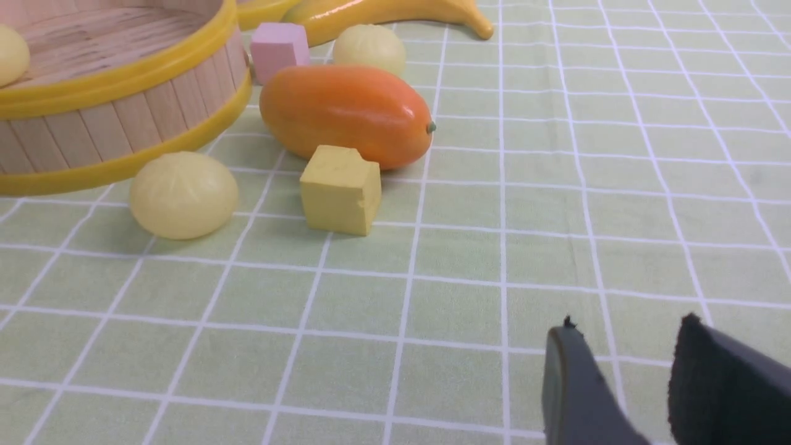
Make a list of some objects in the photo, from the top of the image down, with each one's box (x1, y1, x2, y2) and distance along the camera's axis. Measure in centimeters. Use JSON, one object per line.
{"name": "wooden basket", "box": [0, 0, 252, 196], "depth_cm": 32.0}
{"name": "pink cube block", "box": [250, 22, 310, 85], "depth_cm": 41.5}
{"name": "yellow cube block", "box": [300, 145, 381, 236], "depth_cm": 29.4}

